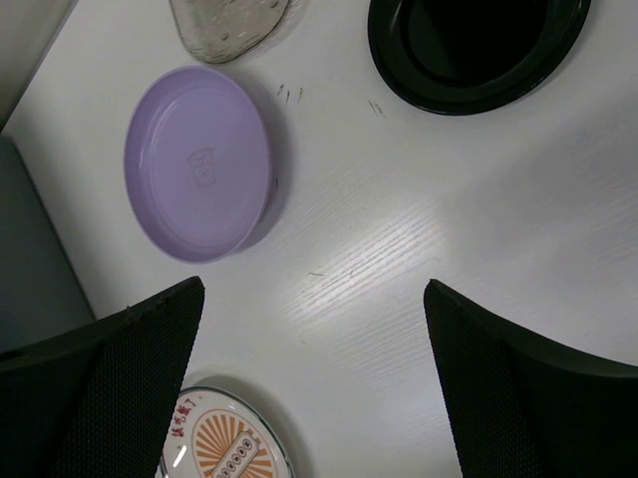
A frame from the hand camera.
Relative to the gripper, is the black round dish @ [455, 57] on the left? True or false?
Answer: false
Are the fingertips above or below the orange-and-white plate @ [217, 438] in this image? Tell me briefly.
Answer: In the image, the fingertips are above the orange-and-white plate @ [217, 438].
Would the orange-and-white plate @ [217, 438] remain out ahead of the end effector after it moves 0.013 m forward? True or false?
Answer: true
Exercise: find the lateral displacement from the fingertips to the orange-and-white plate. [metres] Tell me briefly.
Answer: 0.121 m left, roughly.
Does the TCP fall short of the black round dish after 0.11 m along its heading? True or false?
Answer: true
